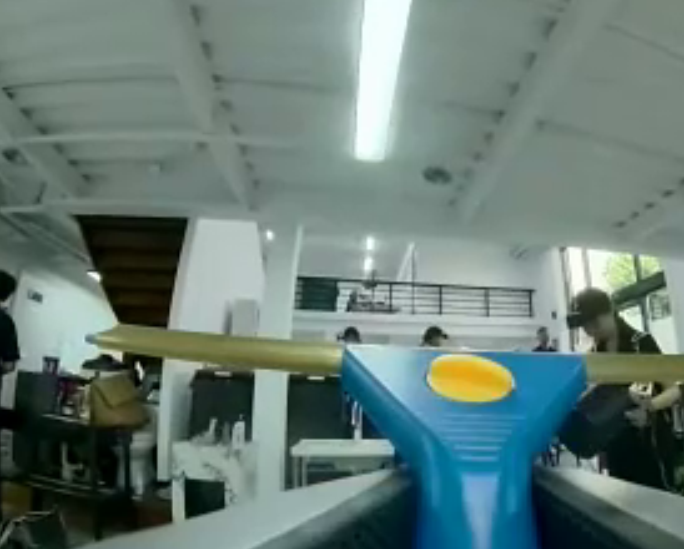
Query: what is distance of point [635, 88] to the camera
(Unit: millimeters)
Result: 1926 millimeters
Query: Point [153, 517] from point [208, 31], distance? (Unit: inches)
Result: 144.0 inches
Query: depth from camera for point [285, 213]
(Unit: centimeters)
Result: 384.5 centimeters
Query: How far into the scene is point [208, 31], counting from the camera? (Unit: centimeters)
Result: 217.3 centimeters
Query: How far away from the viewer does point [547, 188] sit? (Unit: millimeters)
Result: 3349 millimeters
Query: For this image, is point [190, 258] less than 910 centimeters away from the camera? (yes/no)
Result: yes
